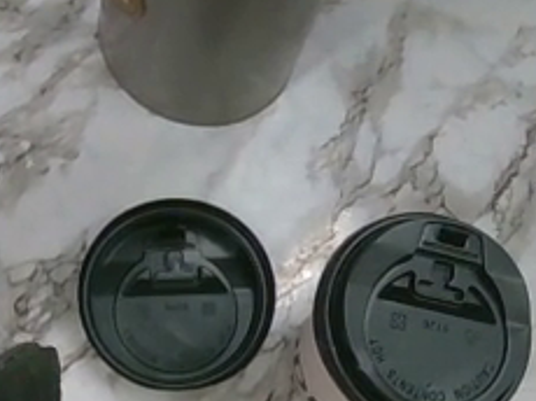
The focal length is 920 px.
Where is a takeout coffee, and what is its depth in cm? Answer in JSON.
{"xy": [418, 327], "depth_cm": 35.0}
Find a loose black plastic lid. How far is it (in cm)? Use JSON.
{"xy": [175, 292], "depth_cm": 44.2}
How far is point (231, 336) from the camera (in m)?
0.445
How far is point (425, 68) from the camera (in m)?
0.526
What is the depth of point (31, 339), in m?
0.423
